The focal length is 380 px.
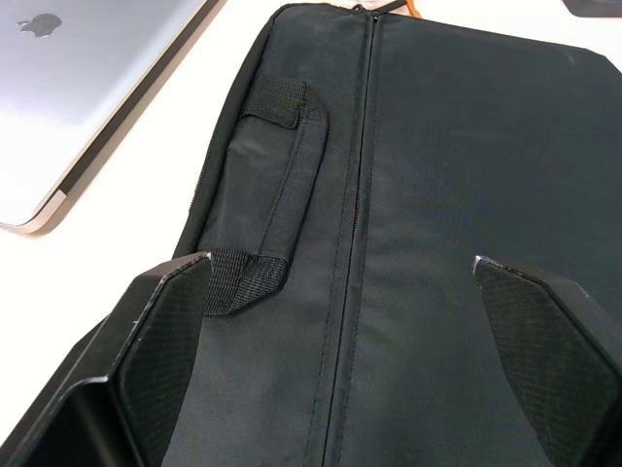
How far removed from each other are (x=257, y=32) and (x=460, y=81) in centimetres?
17.2

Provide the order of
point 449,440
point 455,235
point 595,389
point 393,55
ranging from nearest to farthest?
point 595,389, point 449,440, point 455,235, point 393,55

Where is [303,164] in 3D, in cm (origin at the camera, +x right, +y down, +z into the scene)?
(-0.4, -4.1, 23.4)

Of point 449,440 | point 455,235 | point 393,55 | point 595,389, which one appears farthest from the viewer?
point 393,55

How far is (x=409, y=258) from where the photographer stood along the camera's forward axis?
0.687 feet

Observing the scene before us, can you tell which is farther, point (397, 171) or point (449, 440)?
point (397, 171)

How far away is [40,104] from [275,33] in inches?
6.96

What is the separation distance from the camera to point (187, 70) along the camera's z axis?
29.3cm

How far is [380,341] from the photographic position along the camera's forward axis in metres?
0.18

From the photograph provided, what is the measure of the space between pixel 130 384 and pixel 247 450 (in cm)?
12.1

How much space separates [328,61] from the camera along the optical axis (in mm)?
285

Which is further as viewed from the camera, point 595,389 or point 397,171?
point 397,171

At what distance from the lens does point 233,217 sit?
0.21m

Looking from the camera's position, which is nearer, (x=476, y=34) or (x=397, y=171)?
(x=397, y=171)

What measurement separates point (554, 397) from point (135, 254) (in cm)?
20.2

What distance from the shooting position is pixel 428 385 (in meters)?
0.17

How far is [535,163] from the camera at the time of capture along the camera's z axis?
0.829 feet

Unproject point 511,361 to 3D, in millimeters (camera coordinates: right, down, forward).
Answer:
(46, 29, 86)

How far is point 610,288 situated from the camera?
0.21 metres

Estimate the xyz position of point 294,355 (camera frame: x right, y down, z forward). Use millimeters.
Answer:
(-7, 58, 180)

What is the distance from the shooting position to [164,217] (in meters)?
0.23

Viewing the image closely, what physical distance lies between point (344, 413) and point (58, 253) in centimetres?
17.4

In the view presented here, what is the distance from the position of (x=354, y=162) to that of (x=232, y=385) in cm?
14.6
